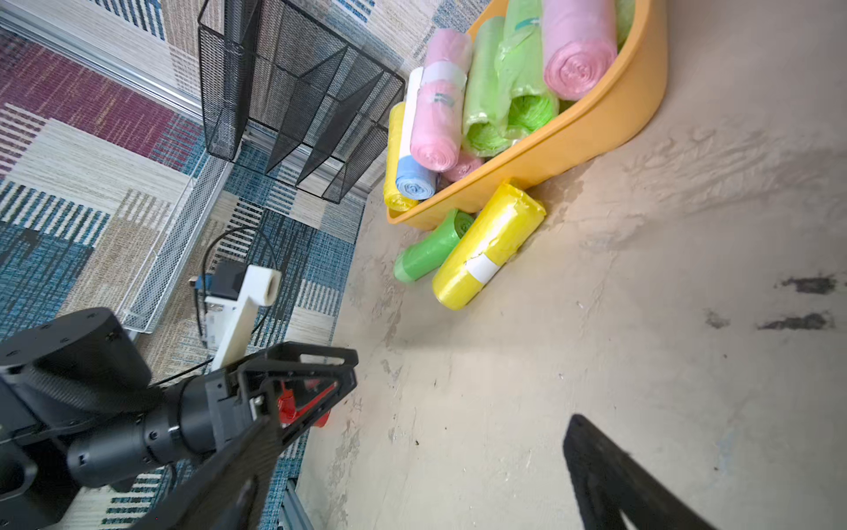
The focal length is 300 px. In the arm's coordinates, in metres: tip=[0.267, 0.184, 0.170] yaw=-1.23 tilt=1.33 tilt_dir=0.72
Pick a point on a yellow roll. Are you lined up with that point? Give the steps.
Yellow roll: at (513, 214)
Where the gripper would land if lowered vertically: (658, 469)
Error right in the picture ≈ -0.022 m
Error up in the picture ≈ 0.184 m
Picture right, in the arm's axes = (cos(yaw), sin(yaw)) = (cos(-1.23), sin(-1.23)) = (0.334, -0.942)
Picture up, in the arm's axes = (-sin(yaw), cos(yaw)) = (0.942, 0.334)
Move = error right · picture right + error up · picture up = -0.022 · (0.334, -0.942) + 0.184 · (0.942, 0.334) = (0.166, 0.082) m
Target = tip + move = (0.267, 0.184) + (0.166, 0.082) = (0.433, 0.266) m
Length of the move = √(0.166² + 0.082²) = 0.185 m
Lined up (within 0.02 m)? 0.185 ≥ 0.02, so no
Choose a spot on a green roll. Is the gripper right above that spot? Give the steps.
Green roll: at (421, 258)
Where the gripper would land if lowered vertically: (658, 469)
Error right in the picture ≈ -0.174 m
Error up in the picture ≈ 0.237 m
Picture right, in the arm's axes = (cos(yaw), sin(yaw)) = (cos(-1.23), sin(-1.23)) = (0.334, -0.942)
Picture up, in the arm's axes = (-sin(yaw), cos(yaw)) = (0.942, 0.334)
Move = error right · picture right + error up · picture up = -0.174 · (0.334, -0.942) + 0.237 · (0.942, 0.334) = (0.165, 0.243) m
Target = tip + move = (0.267, 0.184) + (0.165, 0.243) = (0.432, 0.427) m
Length of the move = √(0.165² + 0.243²) = 0.294 m
Lined up (within 0.02 m)? 0.294 ≥ 0.02, so no
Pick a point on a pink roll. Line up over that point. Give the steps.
Pink roll: at (436, 129)
Where the gripper would land if lowered vertically: (658, 469)
Error right in the picture ≈ -0.030 m
Error up in the picture ≈ 0.251 m
Picture right, in the arm's axes = (cos(yaw), sin(yaw)) = (cos(-1.23), sin(-1.23)) = (0.334, -0.942)
Picture up, in the arm's axes = (-sin(yaw), cos(yaw)) = (0.942, 0.334)
Move = error right · picture right + error up · picture up = -0.030 · (0.334, -0.942) + 0.251 · (0.942, 0.334) = (0.226, 0.112) m
Target = tip + move = (0.267, 0.184) + (0.226, 0.112) = (0.493, 0.296) m
Length of the move = √(0.226² + 0.112²) = 0.252 m
Already lined up (within 0.02 m)? 0.252 ≥ 0.02, so no
